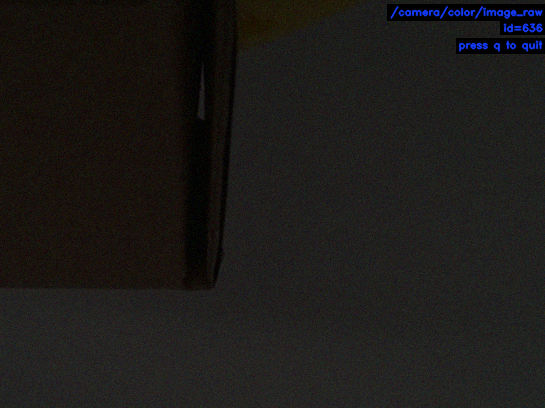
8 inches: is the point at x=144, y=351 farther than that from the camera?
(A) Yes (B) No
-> (A) Yes
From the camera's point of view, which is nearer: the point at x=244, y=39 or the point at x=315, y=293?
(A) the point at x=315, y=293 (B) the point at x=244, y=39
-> (B) the point at x=244, y=39
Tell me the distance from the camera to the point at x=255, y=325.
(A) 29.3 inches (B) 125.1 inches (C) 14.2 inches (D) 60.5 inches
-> (C) 14.2 inches
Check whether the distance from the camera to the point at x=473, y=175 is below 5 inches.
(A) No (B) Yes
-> (A) No
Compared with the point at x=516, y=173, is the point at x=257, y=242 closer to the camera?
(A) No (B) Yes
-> (A) No
